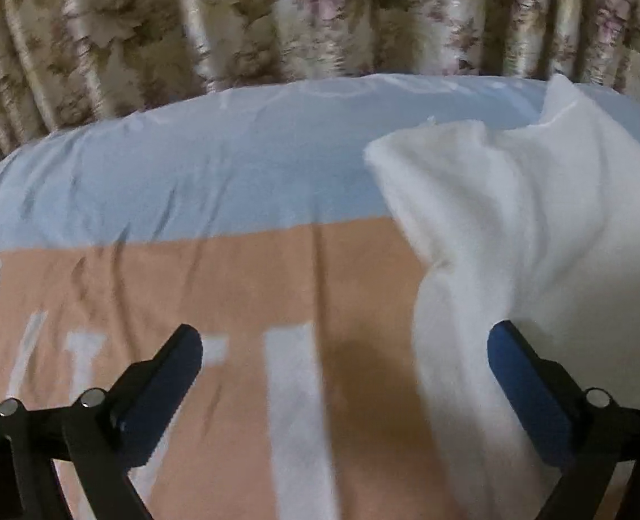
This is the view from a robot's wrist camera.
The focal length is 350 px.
Find the distance between the bed cover @ 228,281 and the camera. Give it in mm.
200 millimeters
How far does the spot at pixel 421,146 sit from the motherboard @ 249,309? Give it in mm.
not visible
At what distance from the camera does the spot at pixel 218,444 appear? Give it in mm.
139 millimeters
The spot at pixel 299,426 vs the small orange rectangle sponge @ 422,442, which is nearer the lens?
not found
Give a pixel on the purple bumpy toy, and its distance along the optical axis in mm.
no purple bumpy toy in view
